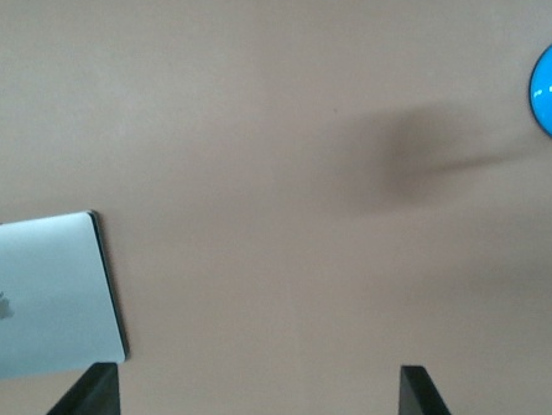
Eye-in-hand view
The camera depth at the laptop at (11, 297) is 65.4 cm.
The spot at pixel (490, 378) appears at a camera distance of 63.4 cm.
Of the spot at pixel (167, 330) and the spot at pixel (536, 8), nearest the camera position is the spot at pixel (536, 8).
The camera sees the spot at pixel (333, 400) at a depth of 65.5 cm.
From where the picture was taken, the spot at pixel (256, 17) is about 58.5 cm away.
The spot at pixel (144, 207) sits 63.2 cm from the camera.
The spot at pixel (288, 115) appears at a camera distance of 60.1 cm.
